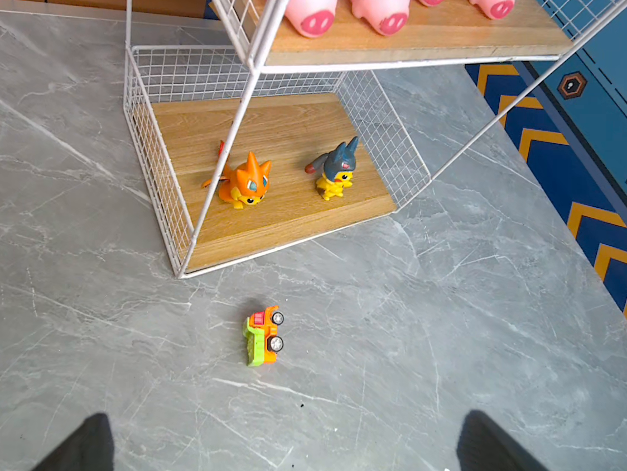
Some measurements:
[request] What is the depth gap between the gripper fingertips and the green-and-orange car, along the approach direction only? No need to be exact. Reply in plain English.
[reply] Approx. 20 cm.
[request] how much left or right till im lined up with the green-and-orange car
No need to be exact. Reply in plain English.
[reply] It's 2 cm to the left.
